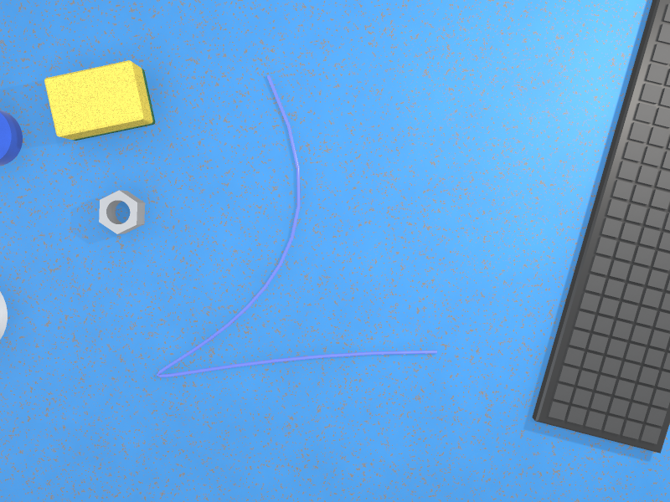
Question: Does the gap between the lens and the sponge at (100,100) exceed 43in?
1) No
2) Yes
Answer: 1) No

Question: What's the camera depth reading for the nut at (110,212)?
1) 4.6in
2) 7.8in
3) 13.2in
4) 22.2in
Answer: 4) 22.2in

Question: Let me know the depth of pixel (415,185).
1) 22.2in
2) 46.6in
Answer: 1) 22.2in

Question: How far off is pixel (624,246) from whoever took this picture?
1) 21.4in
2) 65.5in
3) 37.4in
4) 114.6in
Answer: 1) 21.4in

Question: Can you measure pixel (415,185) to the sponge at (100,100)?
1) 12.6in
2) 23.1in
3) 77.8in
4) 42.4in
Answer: 1) 12.6in

